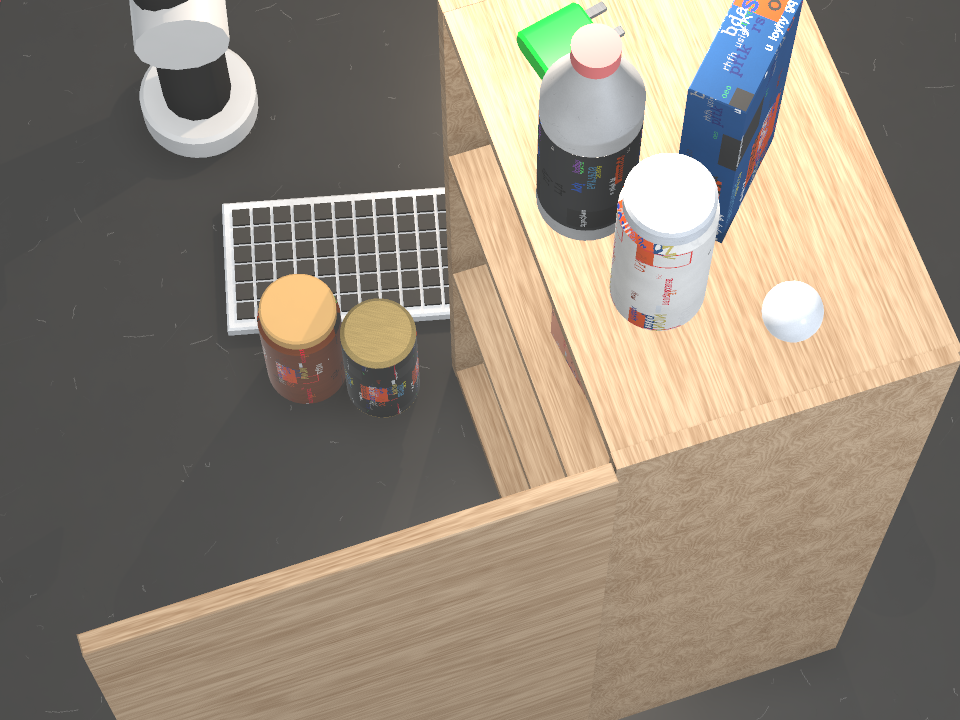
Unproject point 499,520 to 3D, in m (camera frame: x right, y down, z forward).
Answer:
(0.012, 0.099, 1.543)

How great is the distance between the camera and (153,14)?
2152 millimetres

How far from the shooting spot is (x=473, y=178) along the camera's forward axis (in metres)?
1.868

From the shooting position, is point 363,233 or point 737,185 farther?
point 363,233

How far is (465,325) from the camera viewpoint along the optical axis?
7.120 feet

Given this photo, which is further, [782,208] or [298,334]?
[298,334]

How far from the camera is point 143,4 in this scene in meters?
2.148

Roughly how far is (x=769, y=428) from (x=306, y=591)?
30.9 cm

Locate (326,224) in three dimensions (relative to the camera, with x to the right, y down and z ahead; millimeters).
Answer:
(-142, -125, 2311)

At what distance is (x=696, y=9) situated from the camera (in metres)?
1.684

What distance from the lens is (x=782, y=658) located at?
213.8 cm

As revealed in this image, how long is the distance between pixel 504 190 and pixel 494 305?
0.208m

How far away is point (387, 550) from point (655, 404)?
19.3 cm

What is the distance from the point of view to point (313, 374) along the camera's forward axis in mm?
2193

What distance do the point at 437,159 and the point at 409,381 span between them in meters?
0.259

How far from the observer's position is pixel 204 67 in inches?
88.74

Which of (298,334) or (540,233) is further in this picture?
(298,334)
